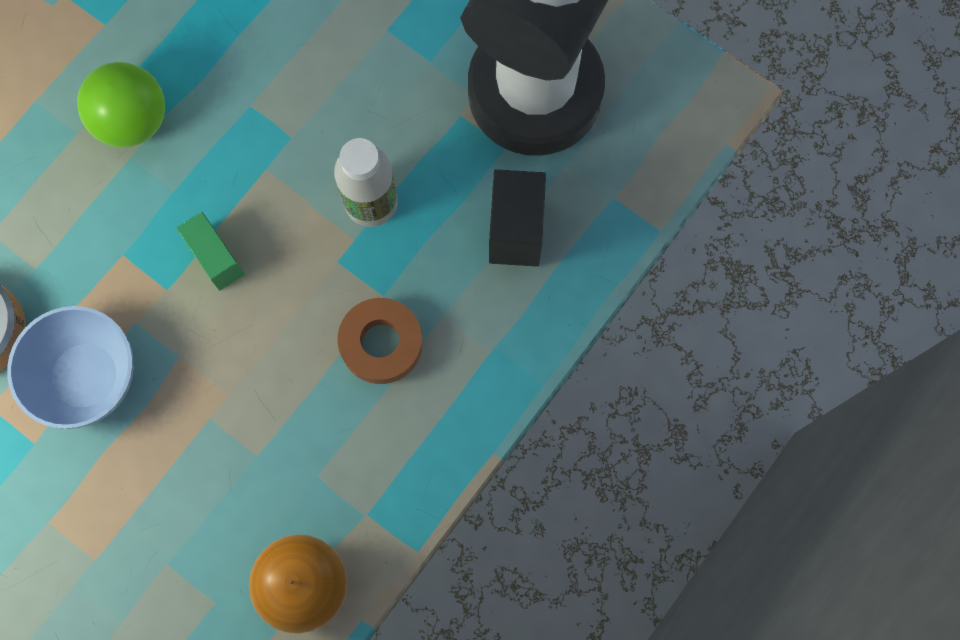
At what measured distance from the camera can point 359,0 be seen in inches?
44.19

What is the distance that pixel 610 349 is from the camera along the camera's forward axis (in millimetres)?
2017

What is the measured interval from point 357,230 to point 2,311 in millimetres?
295

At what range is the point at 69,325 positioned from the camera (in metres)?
1.03

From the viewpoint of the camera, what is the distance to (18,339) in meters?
1.01

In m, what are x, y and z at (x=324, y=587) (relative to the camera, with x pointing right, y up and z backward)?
(-0.116, -0.200, -0.941)

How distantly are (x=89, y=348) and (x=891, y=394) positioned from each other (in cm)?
86.3

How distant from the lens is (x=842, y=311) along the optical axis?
2.03 m

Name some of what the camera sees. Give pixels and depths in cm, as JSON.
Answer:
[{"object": "bottle", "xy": [366, 183], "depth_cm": 98.9}]

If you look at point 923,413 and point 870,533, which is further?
point 923,413

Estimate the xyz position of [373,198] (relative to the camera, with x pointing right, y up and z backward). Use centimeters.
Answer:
(-8.5, 9.7, -100.7)

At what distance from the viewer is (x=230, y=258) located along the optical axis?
102.9 cm

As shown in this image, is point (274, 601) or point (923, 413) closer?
point (274, 601)

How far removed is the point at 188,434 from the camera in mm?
1031

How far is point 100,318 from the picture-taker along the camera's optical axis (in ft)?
3.35

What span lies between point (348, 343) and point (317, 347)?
3.4 centimetres

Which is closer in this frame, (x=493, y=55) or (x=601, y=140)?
(x=493, y=55)

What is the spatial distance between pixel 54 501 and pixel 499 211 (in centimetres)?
42.9
